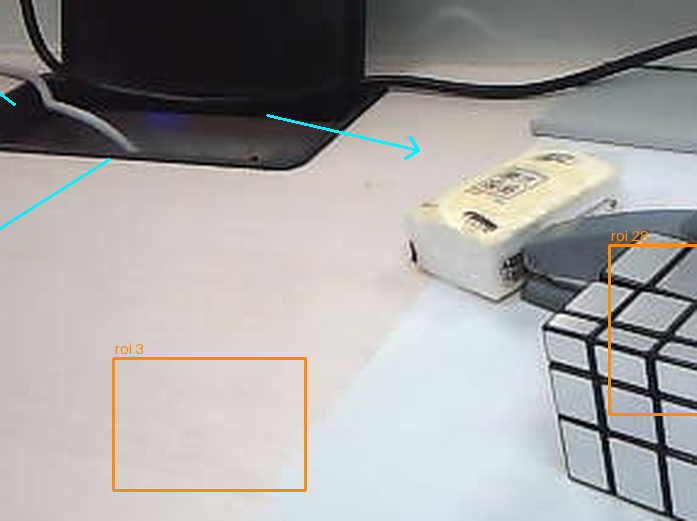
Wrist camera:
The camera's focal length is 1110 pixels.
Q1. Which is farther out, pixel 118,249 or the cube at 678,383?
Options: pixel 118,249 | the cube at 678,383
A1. pixel 118,249

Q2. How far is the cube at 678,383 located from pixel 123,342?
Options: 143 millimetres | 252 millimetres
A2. 252 millimetres

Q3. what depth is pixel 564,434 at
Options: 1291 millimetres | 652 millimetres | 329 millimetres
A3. 329 millimetres

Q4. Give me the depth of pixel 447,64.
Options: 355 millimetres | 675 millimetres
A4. 675 millimetres

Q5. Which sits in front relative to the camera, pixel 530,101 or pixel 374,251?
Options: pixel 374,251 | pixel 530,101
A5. pixel 374,251

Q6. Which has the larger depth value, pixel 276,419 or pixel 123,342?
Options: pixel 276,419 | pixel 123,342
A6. pixel 123,342

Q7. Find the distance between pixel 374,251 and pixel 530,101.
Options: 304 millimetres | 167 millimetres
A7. 167 millimetres

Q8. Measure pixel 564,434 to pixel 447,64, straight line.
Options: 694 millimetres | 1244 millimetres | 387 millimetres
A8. 387 millimetres

